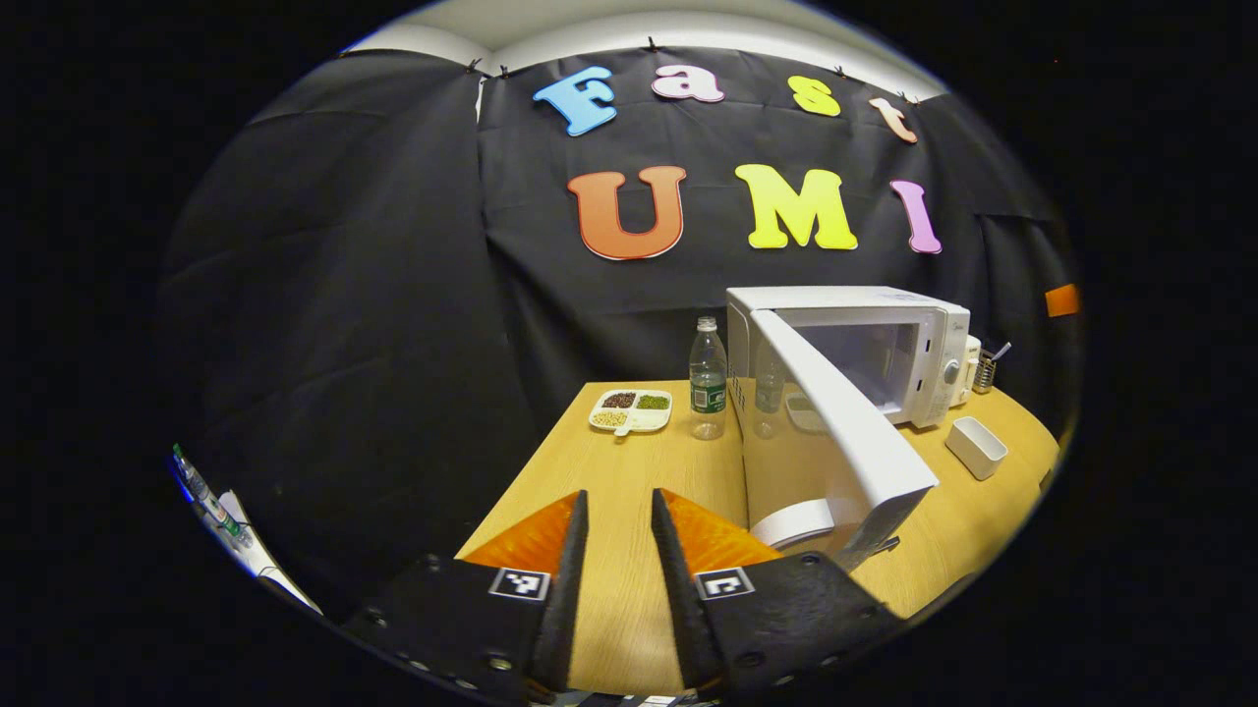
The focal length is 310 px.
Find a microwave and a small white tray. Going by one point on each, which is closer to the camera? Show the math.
Microwave: at (845, 494), depth ≈ 9.7 cm
Small white tray: at (644, 420), depth ≈ 54.1 cm
Compare the depths: 9.7 < 54.1
Closer: microwave
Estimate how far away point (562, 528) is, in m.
0.099
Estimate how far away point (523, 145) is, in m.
0.646
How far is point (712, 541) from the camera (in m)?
0.087
